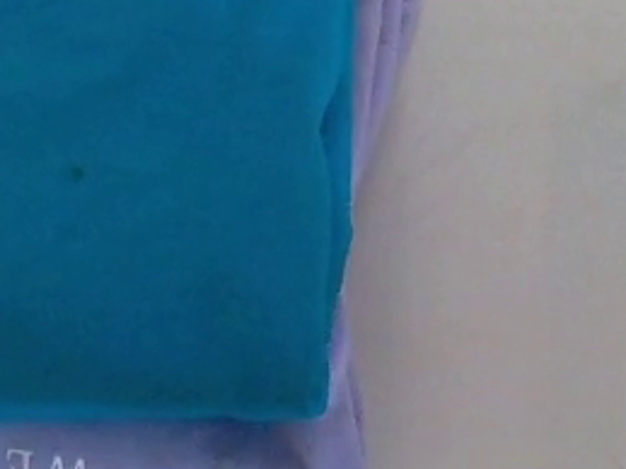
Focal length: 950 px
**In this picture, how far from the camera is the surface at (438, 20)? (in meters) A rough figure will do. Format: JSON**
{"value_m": 0.32}

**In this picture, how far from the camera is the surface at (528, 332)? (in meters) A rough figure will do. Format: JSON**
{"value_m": 0.21}

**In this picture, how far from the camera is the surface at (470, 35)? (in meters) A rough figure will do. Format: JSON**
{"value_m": 0.31}

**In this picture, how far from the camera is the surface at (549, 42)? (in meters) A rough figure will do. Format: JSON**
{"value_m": 0.30}

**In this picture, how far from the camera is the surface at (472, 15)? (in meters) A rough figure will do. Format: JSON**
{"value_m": 0.32}

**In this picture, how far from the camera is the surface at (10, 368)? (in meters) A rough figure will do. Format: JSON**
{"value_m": 0.18}

